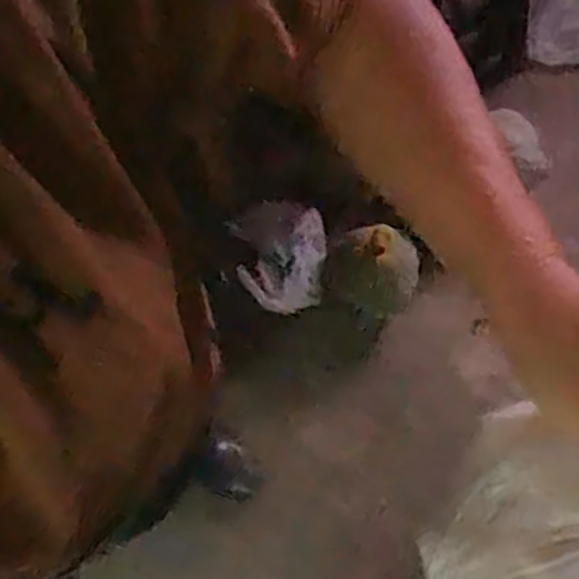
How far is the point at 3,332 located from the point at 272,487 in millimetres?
1115

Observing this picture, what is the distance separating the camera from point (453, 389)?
129.8cm

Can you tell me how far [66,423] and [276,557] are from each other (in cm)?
108.3

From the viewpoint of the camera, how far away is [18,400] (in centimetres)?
28.3

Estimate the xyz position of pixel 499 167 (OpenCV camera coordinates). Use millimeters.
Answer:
(99, -57, 366)

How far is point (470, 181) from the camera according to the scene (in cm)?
36.9

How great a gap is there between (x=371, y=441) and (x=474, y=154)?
1.013 meters

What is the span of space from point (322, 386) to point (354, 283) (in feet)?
0.623

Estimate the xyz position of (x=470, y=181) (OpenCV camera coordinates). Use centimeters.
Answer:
(8.5, -5.1, 36.9)

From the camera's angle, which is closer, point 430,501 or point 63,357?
point 63,357

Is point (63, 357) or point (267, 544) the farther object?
point (267, 544)

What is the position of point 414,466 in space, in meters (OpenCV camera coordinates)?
(0.209, 0.295, 1.299)

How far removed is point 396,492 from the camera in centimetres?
129.7

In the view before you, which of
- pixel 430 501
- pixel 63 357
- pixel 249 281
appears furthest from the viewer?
pixel 249 281

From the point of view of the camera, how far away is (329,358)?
138.0 cm

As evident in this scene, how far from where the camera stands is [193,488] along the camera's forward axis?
1344mm

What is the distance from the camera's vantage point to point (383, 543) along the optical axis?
1.270 meters

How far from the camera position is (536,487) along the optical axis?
1.068ft

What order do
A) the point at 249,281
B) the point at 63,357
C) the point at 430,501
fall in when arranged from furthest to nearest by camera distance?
the point at 249,281 > the point at 430,501 > the point at 63,357

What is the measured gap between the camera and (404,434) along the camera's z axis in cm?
131.8

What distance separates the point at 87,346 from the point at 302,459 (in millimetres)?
1089

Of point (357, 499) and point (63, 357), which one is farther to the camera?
point (357, 499)

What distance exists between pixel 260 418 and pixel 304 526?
0.198m
